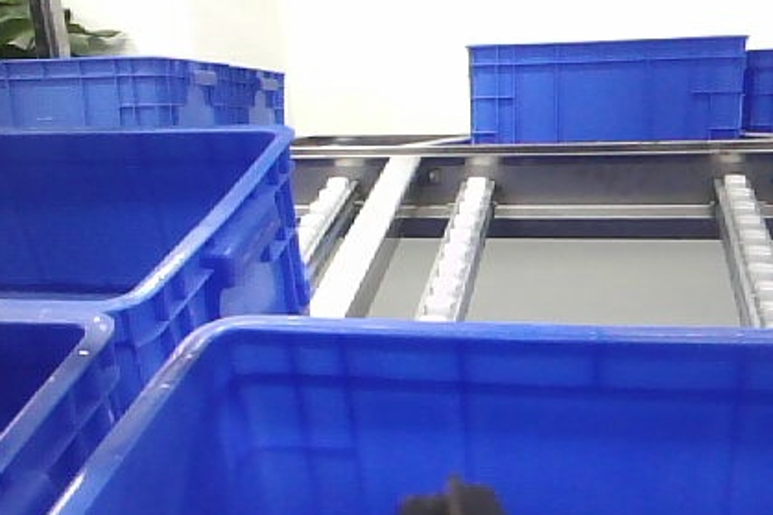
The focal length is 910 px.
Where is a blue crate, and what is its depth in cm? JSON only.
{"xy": [626, 91], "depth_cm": 142.2}
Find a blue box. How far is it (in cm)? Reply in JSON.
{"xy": [96, 91], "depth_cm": 147.8}
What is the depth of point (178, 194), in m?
0.811
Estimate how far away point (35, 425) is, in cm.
42.3
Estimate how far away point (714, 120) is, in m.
1.407
